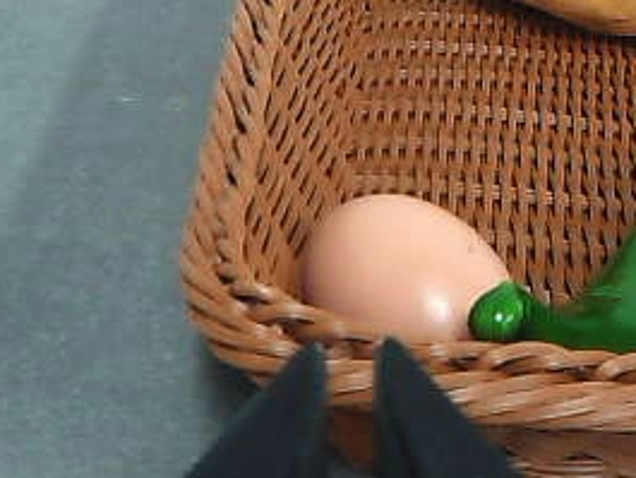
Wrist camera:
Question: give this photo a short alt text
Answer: egg and green item in a wicker basket

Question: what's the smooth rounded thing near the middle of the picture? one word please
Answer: egg

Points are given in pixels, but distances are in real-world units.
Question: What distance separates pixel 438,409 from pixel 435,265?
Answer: 14.2cm

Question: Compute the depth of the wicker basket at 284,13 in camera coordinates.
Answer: 30.5cm

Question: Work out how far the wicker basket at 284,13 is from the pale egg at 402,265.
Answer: 9.6cm

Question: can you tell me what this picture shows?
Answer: a brown wicker basket on a grey surface holds an egg, a shiny green item and part of something yellowish, with two dark gripper tips in front.

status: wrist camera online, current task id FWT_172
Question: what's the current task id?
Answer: the current task id is FWT_172.

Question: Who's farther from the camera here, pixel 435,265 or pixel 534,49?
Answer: pixel 534,49

